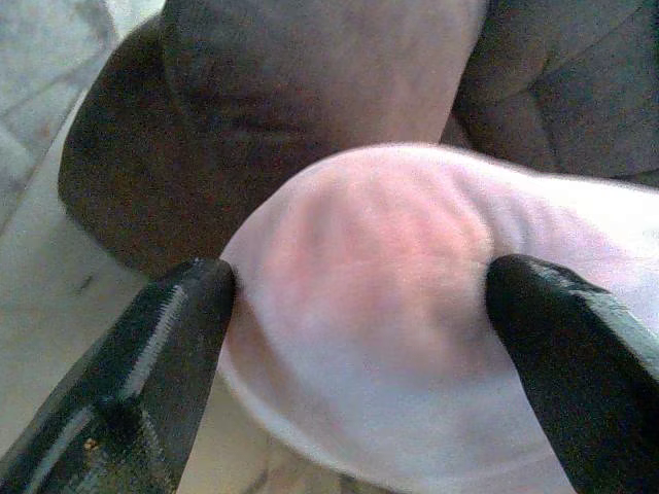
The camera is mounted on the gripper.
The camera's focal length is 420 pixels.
Of the spot at 319,54 and the spot at 231,358, the camera is closer to the spot at 231,358.
The depth of the spot at 565,235 is 0.10 metres.
Between the spot at 569,395 and the spot at 343,468, the greater distance from the camera belongs to the spot at 343,468.
The pink cloth at 381,309 and the spot at 386,407 sit about 0.02 metres from each other.
